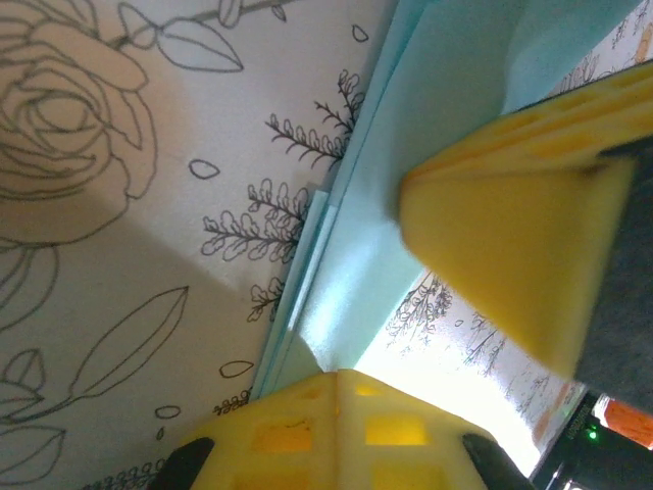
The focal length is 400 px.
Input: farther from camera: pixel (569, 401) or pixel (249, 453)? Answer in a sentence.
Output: I think pixel (569, 401).
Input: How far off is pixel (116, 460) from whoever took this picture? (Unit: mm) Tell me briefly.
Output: Estimated at 62 millimetres.
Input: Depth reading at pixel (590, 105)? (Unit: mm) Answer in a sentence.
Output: It's roughly 73 millimetres from the lens.
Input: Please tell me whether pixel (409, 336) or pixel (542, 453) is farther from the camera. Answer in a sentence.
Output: Pixel (542, 453) is the farther one.
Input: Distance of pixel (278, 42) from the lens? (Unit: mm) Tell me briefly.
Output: Approximately 61 millimetres.
